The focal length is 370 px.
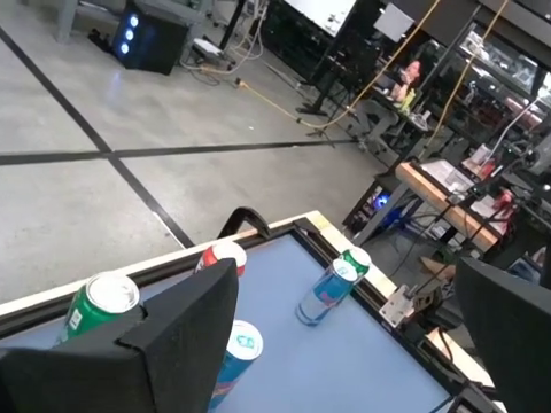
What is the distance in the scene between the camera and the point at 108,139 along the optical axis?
2.176 meters

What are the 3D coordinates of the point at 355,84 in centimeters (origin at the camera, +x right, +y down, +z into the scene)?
(81.9, -124.7, 373.2)

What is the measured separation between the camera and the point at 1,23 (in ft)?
8.449

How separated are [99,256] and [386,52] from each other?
10.828 feet

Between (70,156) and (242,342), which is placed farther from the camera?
(70,156)

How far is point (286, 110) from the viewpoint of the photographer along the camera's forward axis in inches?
163.74

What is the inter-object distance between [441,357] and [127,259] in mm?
1297

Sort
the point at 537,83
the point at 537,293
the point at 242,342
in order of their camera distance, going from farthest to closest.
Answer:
the point at 537,83 → the point at 242,342 → the point at 537,293

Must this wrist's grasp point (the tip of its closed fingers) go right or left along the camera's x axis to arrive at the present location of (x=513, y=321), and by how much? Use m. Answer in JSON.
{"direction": "right", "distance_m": 0.030}

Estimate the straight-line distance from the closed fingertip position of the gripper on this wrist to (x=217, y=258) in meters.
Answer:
0.444

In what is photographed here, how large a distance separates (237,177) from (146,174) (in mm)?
636

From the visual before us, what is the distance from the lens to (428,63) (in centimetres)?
376.5

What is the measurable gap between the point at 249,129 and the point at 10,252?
2153mm

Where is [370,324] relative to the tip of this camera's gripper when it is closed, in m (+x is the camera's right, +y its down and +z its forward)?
(0.184, 0.234, 0.675)

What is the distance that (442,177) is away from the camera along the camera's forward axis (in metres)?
2.070

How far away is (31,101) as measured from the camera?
211.1 cm

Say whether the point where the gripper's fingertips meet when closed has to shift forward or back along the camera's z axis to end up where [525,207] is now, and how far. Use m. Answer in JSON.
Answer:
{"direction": "forward", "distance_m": 0.475}

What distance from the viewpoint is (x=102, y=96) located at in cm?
249.7

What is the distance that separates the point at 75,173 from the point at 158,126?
31.95 inches

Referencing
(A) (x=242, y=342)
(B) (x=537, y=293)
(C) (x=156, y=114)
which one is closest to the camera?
(B) (x=537, y=293)

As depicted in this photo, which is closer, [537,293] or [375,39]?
[537,293]

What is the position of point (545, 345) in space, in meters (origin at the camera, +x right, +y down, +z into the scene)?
(0.052, 0.027, 0.065)

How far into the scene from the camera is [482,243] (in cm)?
168.3

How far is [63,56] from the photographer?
2.621 m

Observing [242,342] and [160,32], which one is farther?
[160,32]

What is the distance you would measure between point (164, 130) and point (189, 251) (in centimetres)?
205.7

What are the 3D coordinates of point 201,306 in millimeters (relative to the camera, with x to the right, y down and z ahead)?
(-16, 22, 82)
